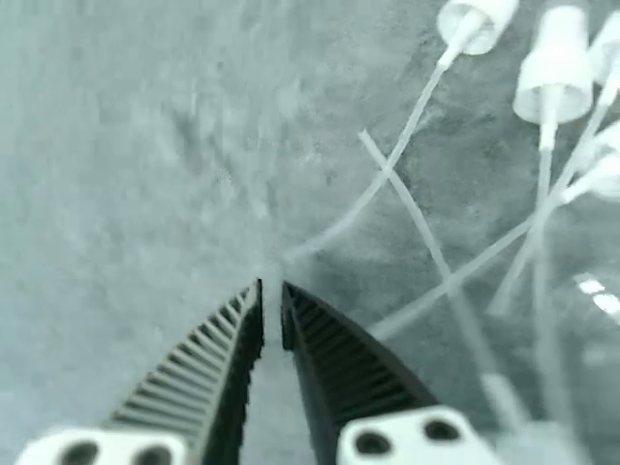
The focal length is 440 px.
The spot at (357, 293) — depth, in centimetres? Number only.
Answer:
15.1
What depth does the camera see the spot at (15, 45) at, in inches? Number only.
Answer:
7.6
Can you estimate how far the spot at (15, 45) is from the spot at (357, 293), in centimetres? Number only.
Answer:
18.5
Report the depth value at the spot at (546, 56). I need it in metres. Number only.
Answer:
0.144
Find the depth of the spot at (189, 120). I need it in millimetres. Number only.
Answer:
173
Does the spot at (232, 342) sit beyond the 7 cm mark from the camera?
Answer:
Yes.
